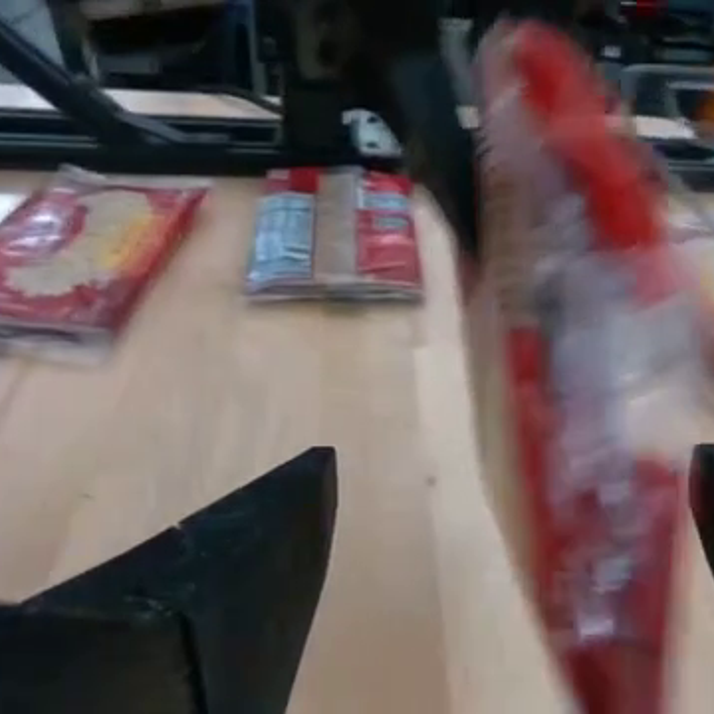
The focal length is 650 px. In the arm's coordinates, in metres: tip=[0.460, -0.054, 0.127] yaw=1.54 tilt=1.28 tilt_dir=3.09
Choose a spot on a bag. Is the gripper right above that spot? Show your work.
Bag: at (584, 377)
Spot straight below the gripper: (512, 469)
Error right in the picture: about 0.011 m
Error up in the picture: about 0.007 m
Picture right, in the arm's axes = (cos(yaw), sin(yaw)) = (cos(1.54), sin(1.54)) = (0.031, 1.000)
Picture up, in the arm's axes = (-sin(yaw), cos(yaw)) = (-1.000, 0.031)
Move = error right * picture right + error up * picture up = 0.011 * (0.031, 1.000) + 0.007 * (-1.000, 0.031) = (-0.007, 0.011) m
Goal = tip + move = (0.460, -0.054) + (-0.007, 0.011) = (0.453, -0.043) m
Length of the move = sqrt((-0.007)^2 + 0.011^2) = 0.013 m
Lined up (within 0.02 m)? 0.013 < 0.02, so yes
